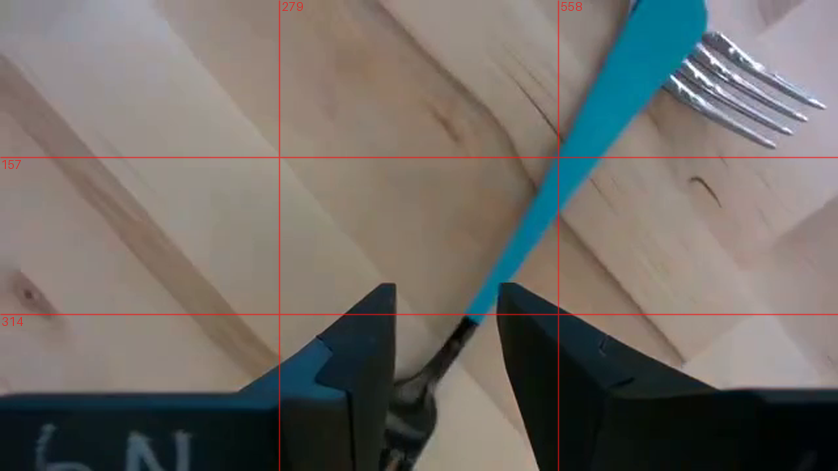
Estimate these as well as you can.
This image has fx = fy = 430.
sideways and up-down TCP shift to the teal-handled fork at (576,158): 1.5 inches right, 1.2 inches up.
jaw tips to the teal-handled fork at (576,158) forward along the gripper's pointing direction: 1.3 inches.
